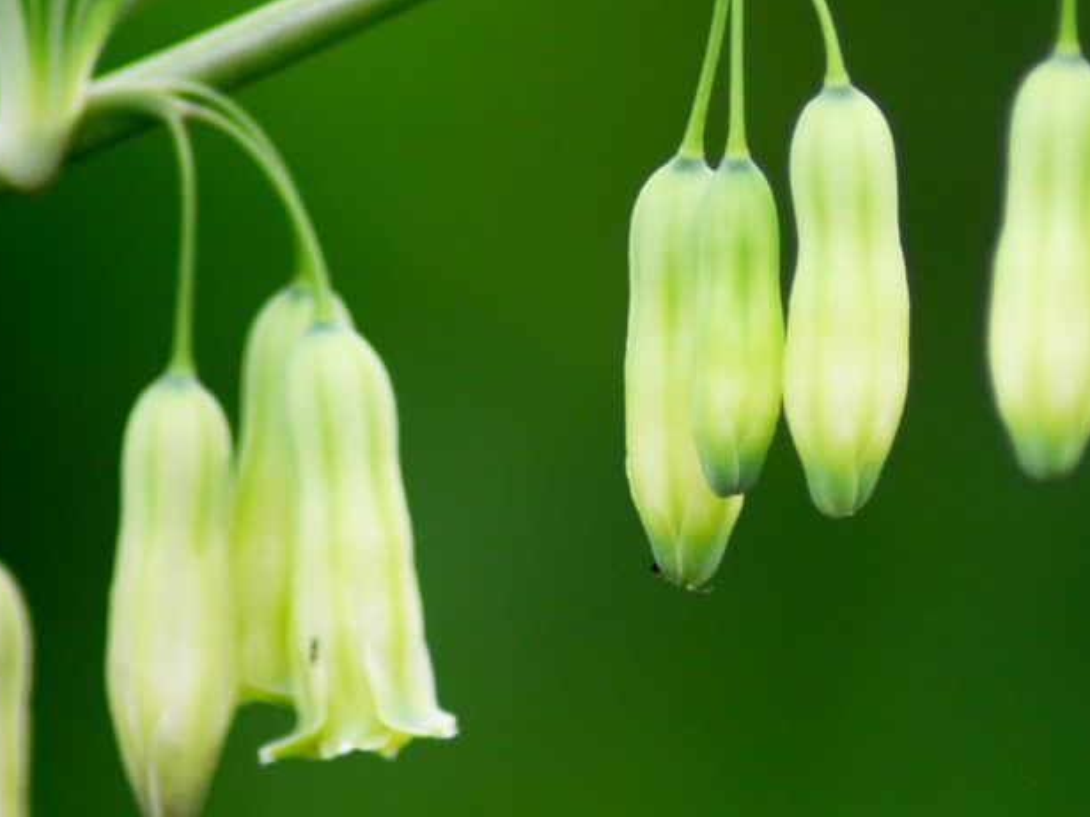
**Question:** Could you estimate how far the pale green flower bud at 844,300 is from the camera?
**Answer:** Close to 12.8 centimeters.

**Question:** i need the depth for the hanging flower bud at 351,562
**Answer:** 13.8 centimeters.

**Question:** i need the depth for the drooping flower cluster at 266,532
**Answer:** The depth is 14.3 centimeters.

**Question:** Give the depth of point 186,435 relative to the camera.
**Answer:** Depth: 13.9 centimeters.

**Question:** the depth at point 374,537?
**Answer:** Roughly 13.9 centimeters.

